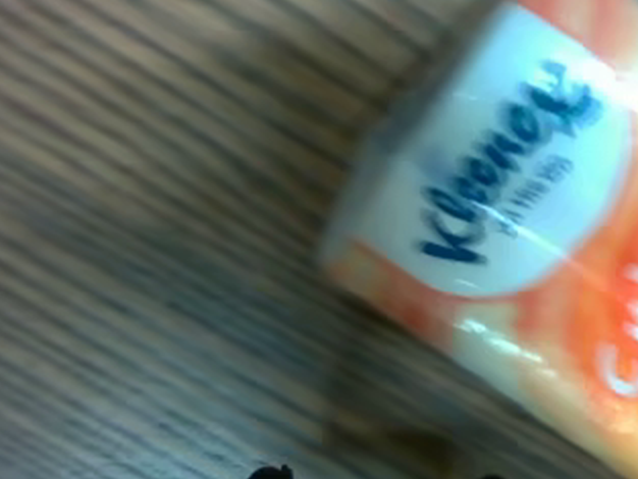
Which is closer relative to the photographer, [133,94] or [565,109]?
[565,109]

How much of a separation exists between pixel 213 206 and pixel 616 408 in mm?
68

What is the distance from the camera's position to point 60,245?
11.4 centimetres

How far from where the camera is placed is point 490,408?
0.354 ft

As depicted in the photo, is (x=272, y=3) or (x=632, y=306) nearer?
(x=632, y=306)

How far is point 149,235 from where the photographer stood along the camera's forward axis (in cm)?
11.2

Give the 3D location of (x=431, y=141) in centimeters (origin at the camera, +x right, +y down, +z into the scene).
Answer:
(1.4, -1.2, 8.0)

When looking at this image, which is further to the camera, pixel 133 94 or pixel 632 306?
pixel 133 94

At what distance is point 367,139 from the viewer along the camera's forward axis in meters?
0.107

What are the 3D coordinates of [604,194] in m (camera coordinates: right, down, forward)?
(0.035, -0.005, 0.077)

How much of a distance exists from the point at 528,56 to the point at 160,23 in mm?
60

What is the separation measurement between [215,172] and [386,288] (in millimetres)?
41

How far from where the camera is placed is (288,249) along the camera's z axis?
0.110 m

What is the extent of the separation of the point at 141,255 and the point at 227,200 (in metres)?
0.017

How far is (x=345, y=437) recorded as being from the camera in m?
0.111

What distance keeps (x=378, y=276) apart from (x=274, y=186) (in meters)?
0.033

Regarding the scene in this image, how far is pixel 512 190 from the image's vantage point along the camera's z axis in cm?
7.8

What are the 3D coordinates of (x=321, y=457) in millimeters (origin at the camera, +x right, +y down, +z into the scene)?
(1, 37, 112)

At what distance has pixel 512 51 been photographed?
0.078 m

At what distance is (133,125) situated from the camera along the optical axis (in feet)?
0.363

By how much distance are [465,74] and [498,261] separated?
23 millimetres
